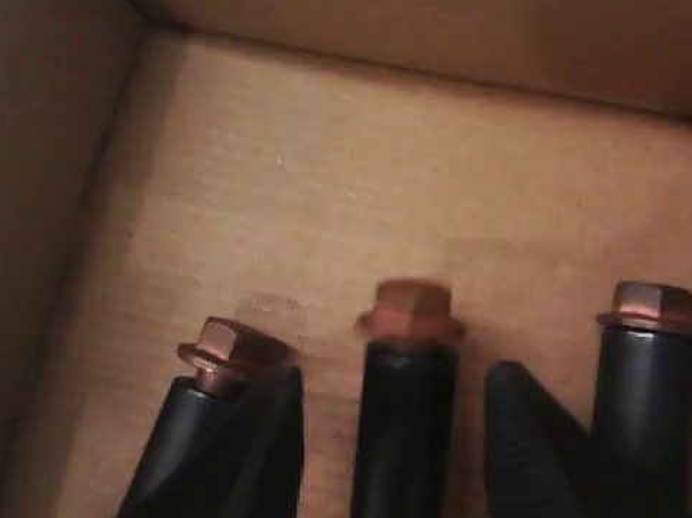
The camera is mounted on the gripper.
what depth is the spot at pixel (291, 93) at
Maybe 5.9 inches.
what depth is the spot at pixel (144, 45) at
Maybe 6.1 inches.
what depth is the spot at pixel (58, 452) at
Maybe 5.7 inches.
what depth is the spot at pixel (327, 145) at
Maybe 5.8 inches.
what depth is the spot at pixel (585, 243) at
Maybe 5.4 inches.
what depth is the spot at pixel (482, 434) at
Maybe 3.8 inches.
